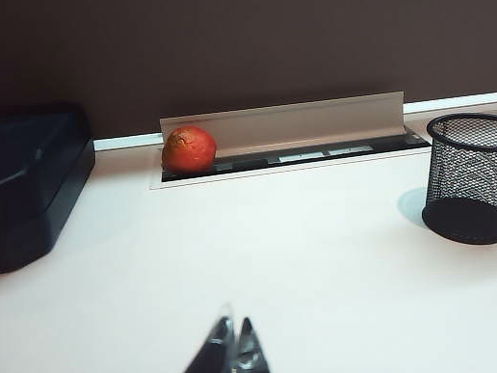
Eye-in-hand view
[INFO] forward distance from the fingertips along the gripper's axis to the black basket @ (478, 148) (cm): 26.8
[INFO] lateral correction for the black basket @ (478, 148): right
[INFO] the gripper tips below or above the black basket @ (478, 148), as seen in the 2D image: below
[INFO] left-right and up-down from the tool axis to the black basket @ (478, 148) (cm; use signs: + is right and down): [17.8, 9.3]
